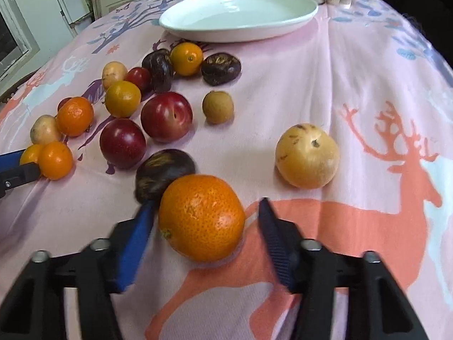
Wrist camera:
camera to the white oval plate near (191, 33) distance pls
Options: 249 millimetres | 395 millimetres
249 millimetres
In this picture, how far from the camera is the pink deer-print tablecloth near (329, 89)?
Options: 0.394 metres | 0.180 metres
0.180 metres
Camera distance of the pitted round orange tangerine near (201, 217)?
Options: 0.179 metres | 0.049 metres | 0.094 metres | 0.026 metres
0.094 metres
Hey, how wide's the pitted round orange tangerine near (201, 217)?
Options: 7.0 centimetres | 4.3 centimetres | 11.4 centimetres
4.3 centimetres
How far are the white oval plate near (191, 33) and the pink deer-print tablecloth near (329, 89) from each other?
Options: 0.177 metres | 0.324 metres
0.177 metres
